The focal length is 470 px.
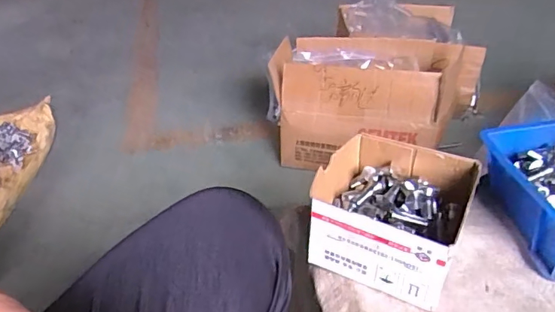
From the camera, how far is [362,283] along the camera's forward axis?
0.469m

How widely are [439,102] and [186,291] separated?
2.746 ft

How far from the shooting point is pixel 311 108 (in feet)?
3.666

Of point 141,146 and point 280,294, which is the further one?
point 141,146

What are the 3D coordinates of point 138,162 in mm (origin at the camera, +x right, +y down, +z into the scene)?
(-393, 17, 1298)

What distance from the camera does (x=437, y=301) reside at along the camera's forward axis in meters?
0.440

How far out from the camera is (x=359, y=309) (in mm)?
448

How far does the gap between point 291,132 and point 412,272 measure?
746 mm

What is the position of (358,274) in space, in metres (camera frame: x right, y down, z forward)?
(0.078, 0.117, 0.469)

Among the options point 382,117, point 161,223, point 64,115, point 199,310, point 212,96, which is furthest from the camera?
point 212,96

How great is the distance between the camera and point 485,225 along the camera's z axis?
21.63 inches

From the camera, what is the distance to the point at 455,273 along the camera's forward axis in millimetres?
488

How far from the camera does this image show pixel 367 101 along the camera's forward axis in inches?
42.33

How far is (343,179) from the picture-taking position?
55.0cm

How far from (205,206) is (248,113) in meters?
1.158

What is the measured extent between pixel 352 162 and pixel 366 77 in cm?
54.0

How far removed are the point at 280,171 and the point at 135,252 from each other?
0.876 meters

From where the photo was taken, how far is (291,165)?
4.057 ft

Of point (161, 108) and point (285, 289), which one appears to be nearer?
point (285, 289)

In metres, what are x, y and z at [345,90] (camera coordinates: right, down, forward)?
(0.152, -0.149, 1.076)

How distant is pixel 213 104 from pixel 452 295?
4.326 feet

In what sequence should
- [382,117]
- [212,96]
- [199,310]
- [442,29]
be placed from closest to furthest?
[199,310] < [382,117] < [442,29] < [212,96]

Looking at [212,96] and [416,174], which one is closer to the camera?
[416,174]
